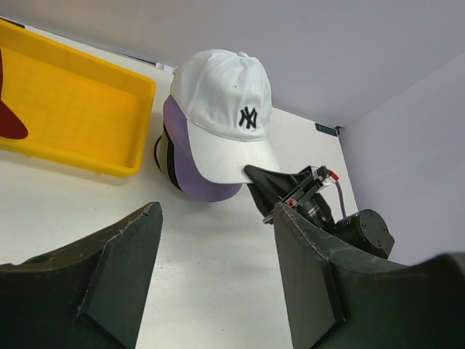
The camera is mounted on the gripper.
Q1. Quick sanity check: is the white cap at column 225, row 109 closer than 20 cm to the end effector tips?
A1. Nope.

